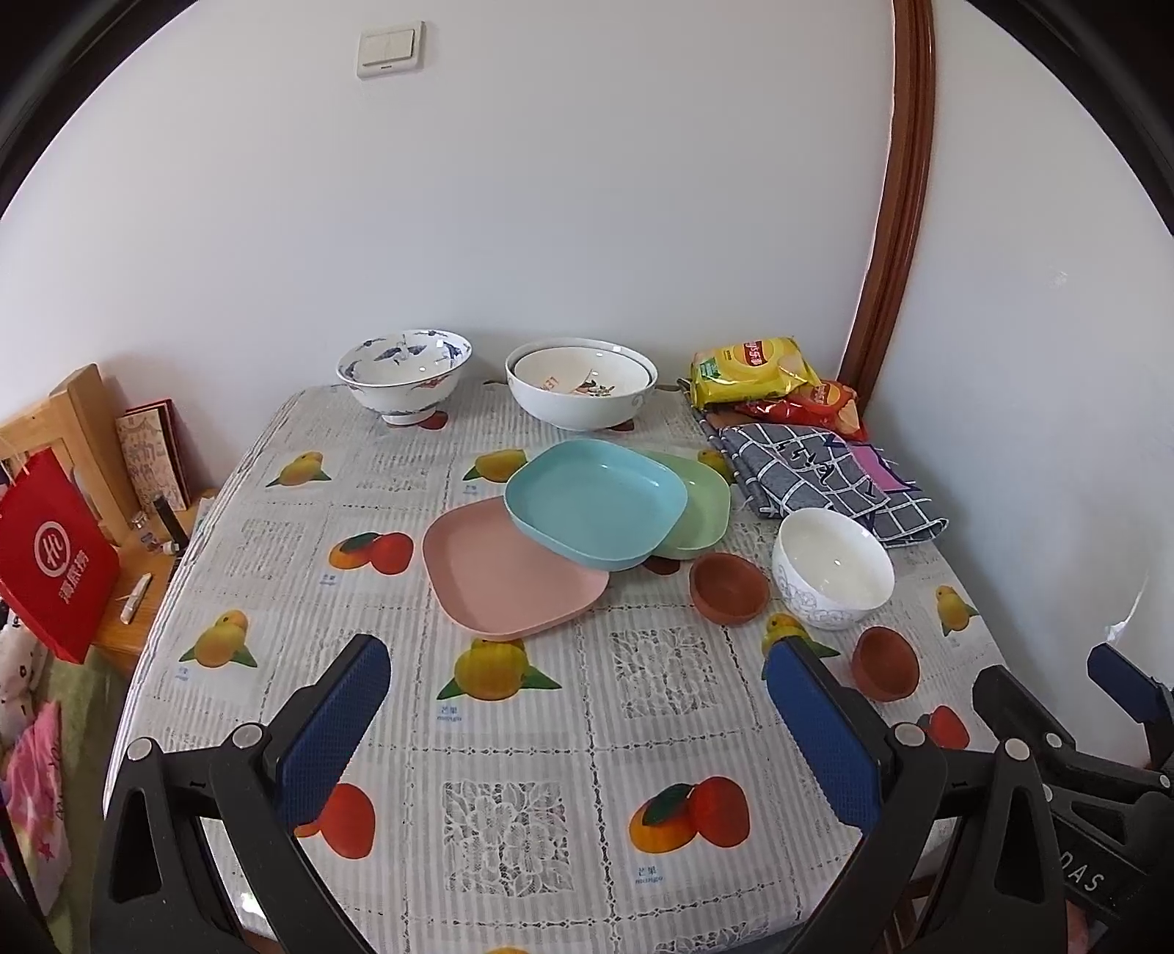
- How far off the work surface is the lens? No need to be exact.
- Approx. 30 centimeters
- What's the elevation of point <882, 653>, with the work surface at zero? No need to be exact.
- Approx. 2 centimeters
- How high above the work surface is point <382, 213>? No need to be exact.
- Approx. 26 centimeters
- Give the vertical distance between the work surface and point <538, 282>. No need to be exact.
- Approx. 15 centimeters
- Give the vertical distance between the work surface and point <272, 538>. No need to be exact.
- Approx. 0 centimeters
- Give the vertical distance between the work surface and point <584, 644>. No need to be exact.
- Approx. 0 centimeters
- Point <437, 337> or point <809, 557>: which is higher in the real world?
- Point <437, 337>
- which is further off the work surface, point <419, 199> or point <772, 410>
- Point <419, 199>
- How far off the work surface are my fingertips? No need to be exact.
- Approx. 19 centimeters
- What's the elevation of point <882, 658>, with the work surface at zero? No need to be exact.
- Approx. 2 centimeters
